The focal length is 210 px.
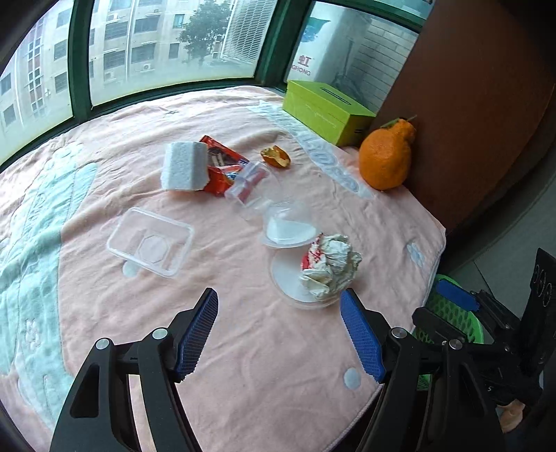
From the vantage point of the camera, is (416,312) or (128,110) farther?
(128,110)

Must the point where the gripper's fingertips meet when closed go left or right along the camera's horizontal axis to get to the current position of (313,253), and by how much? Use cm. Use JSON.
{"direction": "right", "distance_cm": 3.4}

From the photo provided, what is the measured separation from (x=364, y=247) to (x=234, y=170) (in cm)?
21.2

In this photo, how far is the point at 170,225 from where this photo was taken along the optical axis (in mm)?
229

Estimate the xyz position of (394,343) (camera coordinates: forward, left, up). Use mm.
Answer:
(67, -46, -42)

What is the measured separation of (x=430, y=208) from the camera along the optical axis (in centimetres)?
39.4

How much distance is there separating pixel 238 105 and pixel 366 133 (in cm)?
33.0

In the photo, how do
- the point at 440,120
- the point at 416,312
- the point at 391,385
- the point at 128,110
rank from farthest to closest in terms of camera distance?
1. the point at 128,110
2. the point at 440,120
3. the point at 416,312
4. the point at 391,385

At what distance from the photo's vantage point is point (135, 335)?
0.151 m

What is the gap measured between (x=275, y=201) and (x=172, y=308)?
0.190 metres

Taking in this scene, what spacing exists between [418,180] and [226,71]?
0.668 meters

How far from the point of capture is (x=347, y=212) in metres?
0.319

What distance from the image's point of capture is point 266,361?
0.172 meters

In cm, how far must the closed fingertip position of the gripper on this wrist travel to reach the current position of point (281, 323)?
8.4

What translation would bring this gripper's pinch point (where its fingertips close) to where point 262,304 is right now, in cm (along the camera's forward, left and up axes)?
(7.5, 1.5, -3.2)

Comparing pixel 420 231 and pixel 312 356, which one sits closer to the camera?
pixel 312 356

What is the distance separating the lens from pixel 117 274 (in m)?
0.177

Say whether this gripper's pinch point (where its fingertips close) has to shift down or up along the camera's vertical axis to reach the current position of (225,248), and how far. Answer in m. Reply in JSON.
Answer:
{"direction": "up", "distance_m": 0.022}

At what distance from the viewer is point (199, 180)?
0.245 metres

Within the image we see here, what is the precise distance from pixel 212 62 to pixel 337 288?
71.5 centimetres

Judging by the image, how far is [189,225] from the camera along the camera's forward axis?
0.236m

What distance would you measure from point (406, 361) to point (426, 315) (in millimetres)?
109

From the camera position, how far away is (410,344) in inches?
2.53

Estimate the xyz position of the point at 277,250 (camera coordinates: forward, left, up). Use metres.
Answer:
(0.247, 0.000, -0.016)

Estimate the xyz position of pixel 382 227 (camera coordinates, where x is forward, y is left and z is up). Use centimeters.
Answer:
(32.0, -17.2, 1.4)

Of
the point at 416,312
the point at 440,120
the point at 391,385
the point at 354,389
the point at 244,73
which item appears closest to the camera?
the point at 391,385

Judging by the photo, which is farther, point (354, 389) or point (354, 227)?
point (354, 227)
